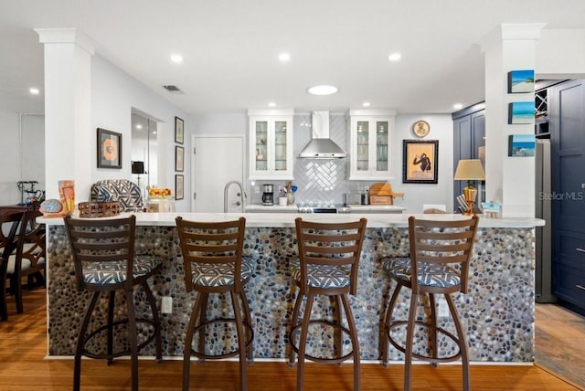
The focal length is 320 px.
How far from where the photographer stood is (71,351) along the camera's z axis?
7.72 feet

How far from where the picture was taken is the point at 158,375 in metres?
2.15

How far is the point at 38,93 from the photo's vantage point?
179 inches

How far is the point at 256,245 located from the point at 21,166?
18.1 ft

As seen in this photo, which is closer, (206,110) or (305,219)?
(305,219)

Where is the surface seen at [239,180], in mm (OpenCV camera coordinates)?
(-879, -252, 5406)

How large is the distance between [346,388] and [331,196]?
11.8 feet

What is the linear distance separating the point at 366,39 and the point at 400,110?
281 cm

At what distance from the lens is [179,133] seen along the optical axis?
16.3 ft

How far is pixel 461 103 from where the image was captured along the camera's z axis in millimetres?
4688

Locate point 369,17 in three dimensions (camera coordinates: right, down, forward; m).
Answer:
(0.54, -1.25, 2.28)

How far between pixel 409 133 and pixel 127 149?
14.0 ft

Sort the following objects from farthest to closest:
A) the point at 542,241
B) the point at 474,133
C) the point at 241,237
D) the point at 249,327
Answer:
the point at 474,133 > the point at 542,241 > the point at 249,327 > the point at 241,237

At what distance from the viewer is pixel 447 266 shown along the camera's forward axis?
2.27 meters

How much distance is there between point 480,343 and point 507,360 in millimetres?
229

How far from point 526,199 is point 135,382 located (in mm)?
2921

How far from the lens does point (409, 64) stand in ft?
10.3

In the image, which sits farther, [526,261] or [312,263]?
[526,261]

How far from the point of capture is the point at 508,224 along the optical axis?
7.05 ft

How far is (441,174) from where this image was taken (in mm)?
5414

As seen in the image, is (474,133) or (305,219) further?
(474,133)

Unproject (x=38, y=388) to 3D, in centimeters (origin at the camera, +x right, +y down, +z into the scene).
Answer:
(-157, 120, 200)

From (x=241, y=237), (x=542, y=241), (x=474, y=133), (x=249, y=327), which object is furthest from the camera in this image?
(x=474, y=133)
